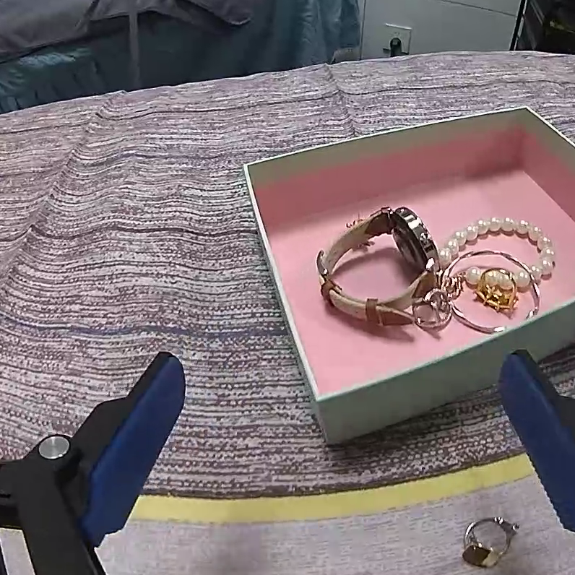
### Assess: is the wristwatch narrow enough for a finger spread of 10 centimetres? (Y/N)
Y

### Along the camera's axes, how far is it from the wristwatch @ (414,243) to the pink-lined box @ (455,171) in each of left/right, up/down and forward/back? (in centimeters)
4.1 centimetres right; 4.7 centimetres up; 7.5 centimetres forward

